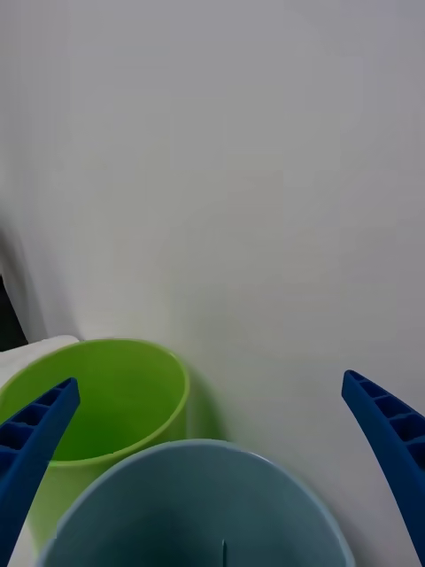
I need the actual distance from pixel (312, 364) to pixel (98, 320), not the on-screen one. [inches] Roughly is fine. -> around 19 inches
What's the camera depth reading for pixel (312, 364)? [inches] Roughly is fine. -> around 9 inches
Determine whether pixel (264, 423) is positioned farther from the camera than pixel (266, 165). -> yep
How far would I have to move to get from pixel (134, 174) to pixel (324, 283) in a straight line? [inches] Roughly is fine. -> around 10 inches
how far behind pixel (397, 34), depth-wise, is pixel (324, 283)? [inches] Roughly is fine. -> around 2 inches
